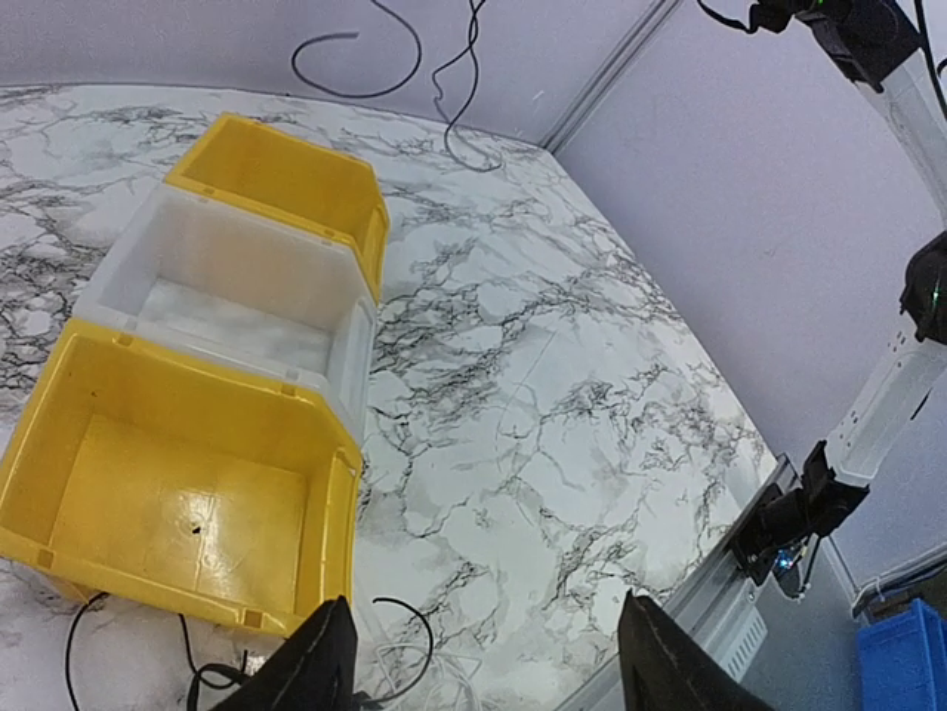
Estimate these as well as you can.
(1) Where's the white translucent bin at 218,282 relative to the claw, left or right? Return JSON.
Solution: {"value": "left"}
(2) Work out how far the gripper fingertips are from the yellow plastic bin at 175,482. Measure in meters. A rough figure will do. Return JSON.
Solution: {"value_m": 0.23}
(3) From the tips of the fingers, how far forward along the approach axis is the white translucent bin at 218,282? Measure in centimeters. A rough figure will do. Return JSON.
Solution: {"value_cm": 25}
